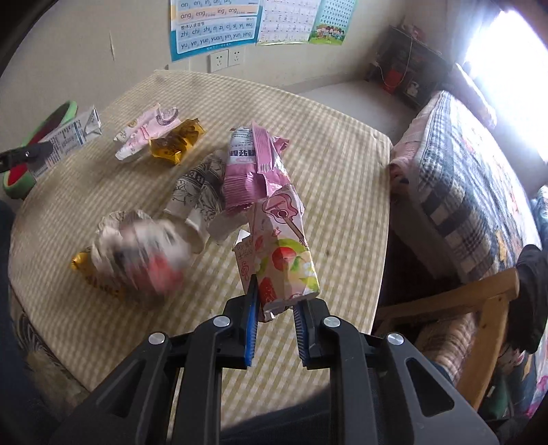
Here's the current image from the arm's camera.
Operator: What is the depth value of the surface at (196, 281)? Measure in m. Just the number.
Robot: 0.179
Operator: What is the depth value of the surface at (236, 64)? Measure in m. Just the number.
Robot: 0.684
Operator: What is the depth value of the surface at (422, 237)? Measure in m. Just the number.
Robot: 0.316
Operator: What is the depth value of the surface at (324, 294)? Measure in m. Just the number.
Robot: 0.194
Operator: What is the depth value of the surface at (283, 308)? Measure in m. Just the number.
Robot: 0.094
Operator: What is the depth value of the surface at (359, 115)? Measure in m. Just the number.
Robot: 1.193
